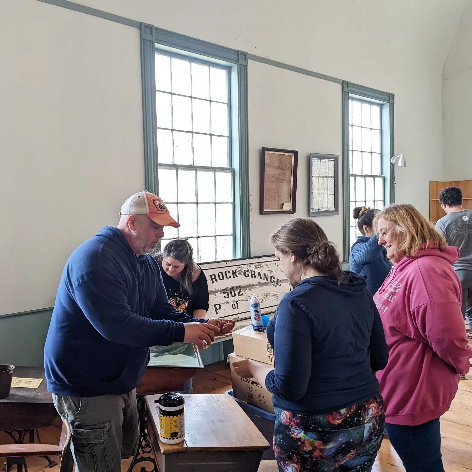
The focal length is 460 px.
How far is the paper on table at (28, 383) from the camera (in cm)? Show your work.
Edges: (11, 382), (40, 383)
True size ≈ 20.2 cm
Size in pixels = √((40 − 11)² + (383 − 382)²) = 29 px
Depth = focal length × true size ÷ size in pixels = 460 × 20.2 ÷ 29 = 320.4 cm
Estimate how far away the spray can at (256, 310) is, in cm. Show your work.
Edges: (253, 294), (257, 330)
True size ≈ 25.2 cm
Size in pixels = √((257 − 253)² + (330 − 294)²) = 36 px
Depth = focal length × true size ÷ size in pixels = 460 × 25.2 ÷ 36 = 322.0 cm
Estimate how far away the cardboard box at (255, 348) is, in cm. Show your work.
Edges: (233, 350), (272, 350)
True size ≈ 25.5 cm
Size in pixels = 272 − 233 = 39 px
Depth = focal length × true size ÷ size in pixels = 460 × 25.5 ÷ 39 = 300.8 cm
